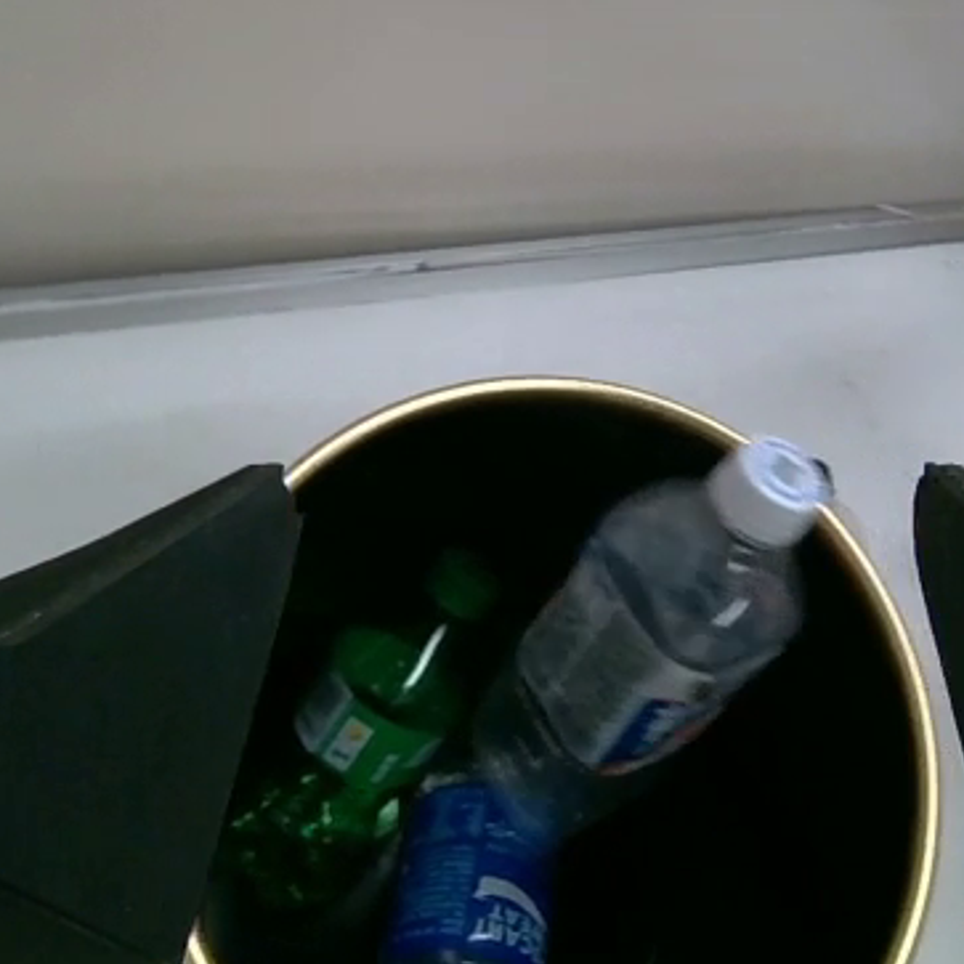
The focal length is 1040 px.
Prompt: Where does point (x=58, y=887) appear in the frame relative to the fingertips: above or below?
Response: Point (x=58, y=887) appears below the fingertips in the frame.

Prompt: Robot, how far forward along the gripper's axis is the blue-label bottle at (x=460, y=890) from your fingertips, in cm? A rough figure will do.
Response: Looking down the gripper's axis, the fingertips are behind the blue-label bottle at (x=460, y=890) by 1 centimeter.

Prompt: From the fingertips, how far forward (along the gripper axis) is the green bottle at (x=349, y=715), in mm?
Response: The fingertips would come level with the green bottle at (x=349, y=715) after a forward move of 69 millimeters.

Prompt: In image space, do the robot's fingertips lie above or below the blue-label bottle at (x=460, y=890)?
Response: The robot's fingertips appear above the blue-label bottle at (x=460, y=890) in the image.

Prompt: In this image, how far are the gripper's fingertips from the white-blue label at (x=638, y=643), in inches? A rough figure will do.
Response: The white-blue label at (x=638, y=643) is located 8 inches from the end effector's fingertips.

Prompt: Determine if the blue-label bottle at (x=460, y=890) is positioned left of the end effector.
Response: yes

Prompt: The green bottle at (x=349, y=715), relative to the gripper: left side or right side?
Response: To center on the green bottle at (x=349, y=715), the arm must translate left.

